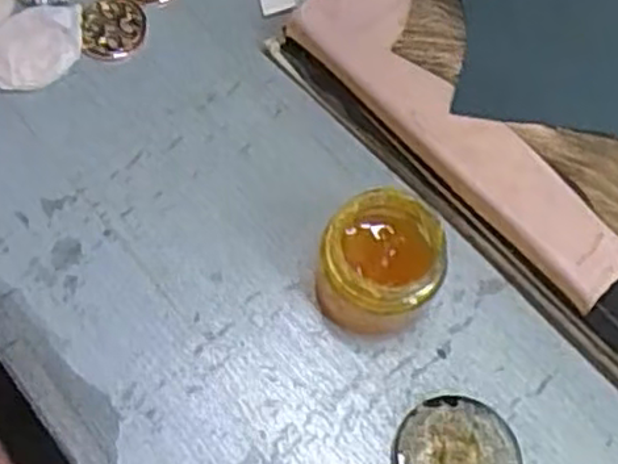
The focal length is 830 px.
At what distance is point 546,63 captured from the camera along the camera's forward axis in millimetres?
436

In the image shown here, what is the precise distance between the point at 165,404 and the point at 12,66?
0.218m

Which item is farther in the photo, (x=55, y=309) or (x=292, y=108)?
(x=292, y=108)

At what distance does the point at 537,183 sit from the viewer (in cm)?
42.5

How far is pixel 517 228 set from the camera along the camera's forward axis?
420mm

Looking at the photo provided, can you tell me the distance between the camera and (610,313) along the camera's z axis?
407mm

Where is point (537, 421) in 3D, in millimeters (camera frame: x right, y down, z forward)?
(111, 93, 422)

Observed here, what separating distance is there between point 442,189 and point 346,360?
10.2cm

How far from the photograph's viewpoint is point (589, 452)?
41.8 cm

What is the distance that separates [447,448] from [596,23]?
0.231 meters

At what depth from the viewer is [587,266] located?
16.16 inches

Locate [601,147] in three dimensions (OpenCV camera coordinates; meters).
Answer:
(0.147, -0.043, 0.431)

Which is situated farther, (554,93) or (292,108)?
(292,108)

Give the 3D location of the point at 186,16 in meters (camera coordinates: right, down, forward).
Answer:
(-0.077, -0.135, 0.507)

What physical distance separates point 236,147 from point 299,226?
0.203 feet

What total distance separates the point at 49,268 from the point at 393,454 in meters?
0.203

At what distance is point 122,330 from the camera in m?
0.429

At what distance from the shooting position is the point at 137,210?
45.6 centimetres

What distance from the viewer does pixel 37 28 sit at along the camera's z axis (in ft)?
1.605

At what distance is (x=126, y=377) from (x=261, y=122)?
16.7cm
